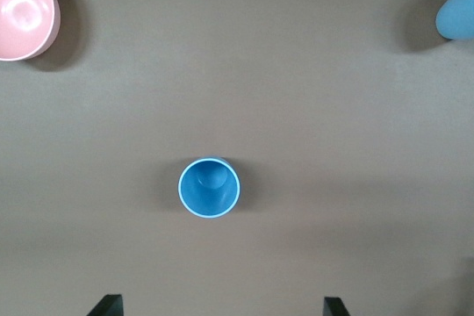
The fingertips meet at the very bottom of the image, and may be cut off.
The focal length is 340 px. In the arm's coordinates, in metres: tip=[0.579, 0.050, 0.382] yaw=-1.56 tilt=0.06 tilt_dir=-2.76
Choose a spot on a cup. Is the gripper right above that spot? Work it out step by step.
Cup: pixel (208, 183)
Going straight down, the gripper lands at: (233, 183)
Offset right in the image: about -0.041 m
Offset up in the image: about -0.009 m
Image right, in the arm's axes = (cos(yaw), sin(yaw)) = (cos(-1.56), sin(-1.56)) = (0.011, -1.000)
Image up, in the arm's axes = (-sin(yaw), cos(yaw)) = (1.000, 0.011)
Move = offset right * image right + offset up * image up = -0.041 * (0.011, -1.000) + (-0.009) * (1.000, 0.011) = (-0.009, 0.041) m
New position = tip + move = (0.579, 0.050) + (-0.009, 0.041) = (0.570, 0.091) m
Distance to move = sqrt((-0.009)^2 + 0.041^2) = 0.042 m
Lined up (within 0.02 m)? 0.042 >= 0.02, so no
